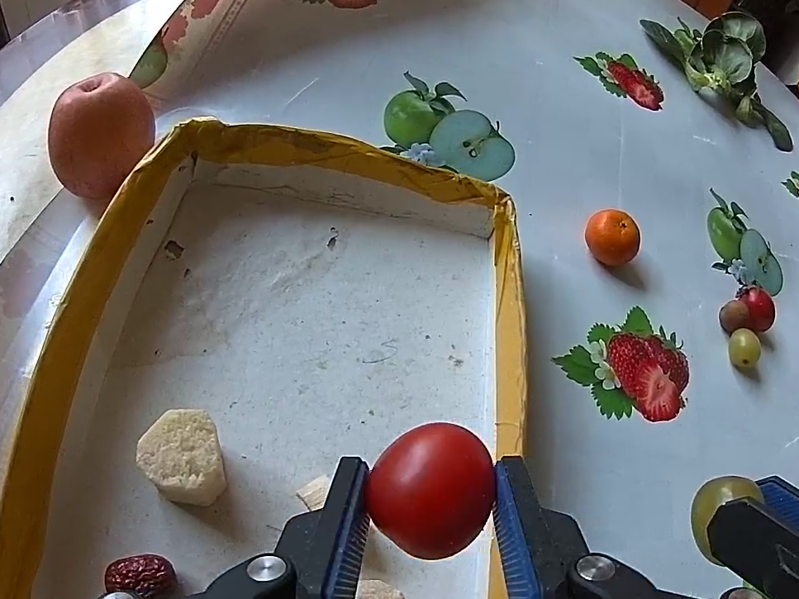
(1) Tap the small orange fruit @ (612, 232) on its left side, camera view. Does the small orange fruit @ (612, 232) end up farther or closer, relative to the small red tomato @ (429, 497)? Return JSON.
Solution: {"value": "farther"}
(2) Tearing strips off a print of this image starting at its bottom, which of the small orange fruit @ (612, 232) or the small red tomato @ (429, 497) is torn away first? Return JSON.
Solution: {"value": "the small red tomato"}
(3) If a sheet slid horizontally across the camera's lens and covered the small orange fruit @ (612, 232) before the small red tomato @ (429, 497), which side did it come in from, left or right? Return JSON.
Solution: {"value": "right"}
